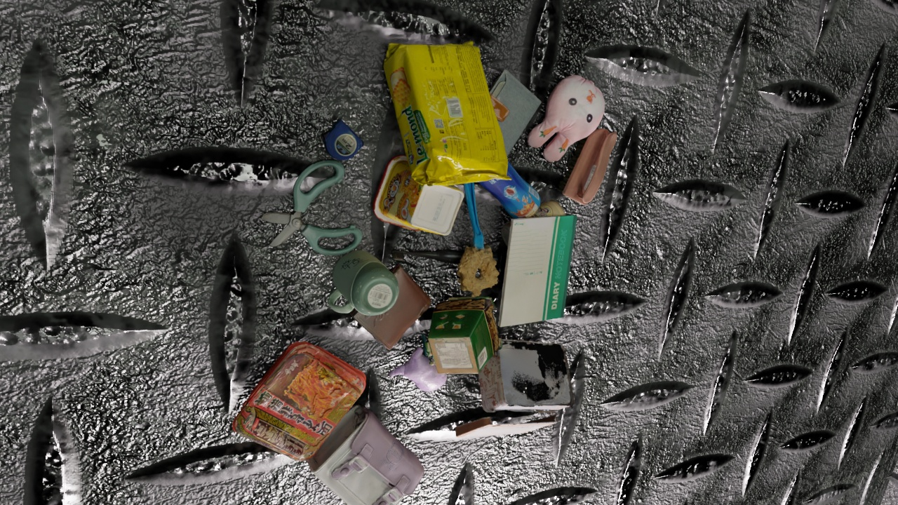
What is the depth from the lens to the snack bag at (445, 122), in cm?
98.9
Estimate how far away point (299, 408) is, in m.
1.039
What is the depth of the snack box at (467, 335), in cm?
115.4
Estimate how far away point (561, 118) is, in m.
1.148
